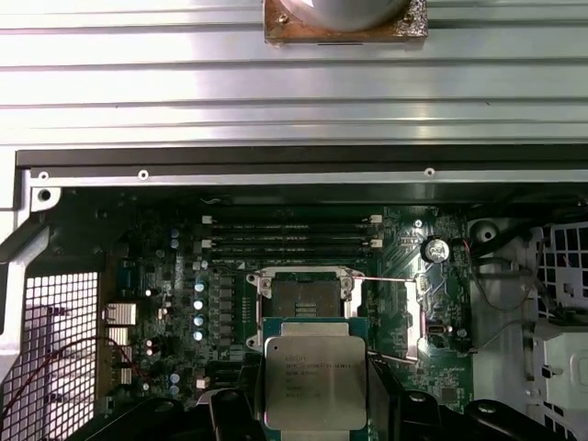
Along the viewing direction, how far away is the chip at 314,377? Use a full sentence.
The estimated depth of the chip at 314,377 from the camera is 14.5 cm.
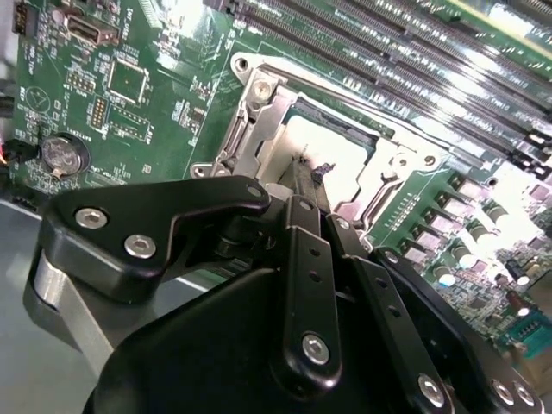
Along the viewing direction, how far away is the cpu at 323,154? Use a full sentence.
The estimated depth of the cpu at 323,154 from the camera is 15.2 cm.
